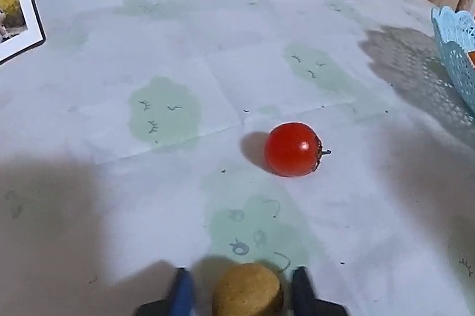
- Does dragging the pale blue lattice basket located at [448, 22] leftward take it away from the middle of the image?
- No.
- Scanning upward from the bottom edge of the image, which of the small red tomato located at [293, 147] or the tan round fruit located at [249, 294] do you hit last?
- The small red tomato.
